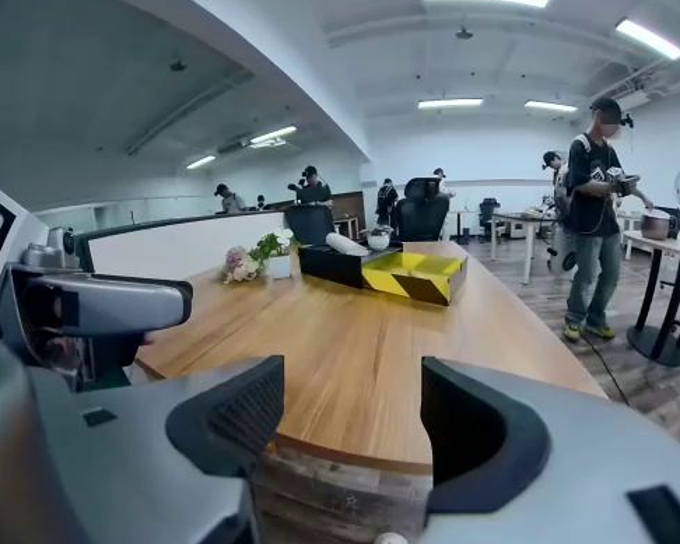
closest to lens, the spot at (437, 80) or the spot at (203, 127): The spot at (437, 80)
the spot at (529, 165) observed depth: 343 cm
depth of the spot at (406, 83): 307 cm
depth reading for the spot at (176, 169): 452 cm
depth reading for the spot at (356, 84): 314 cm
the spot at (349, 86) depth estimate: 297 cm
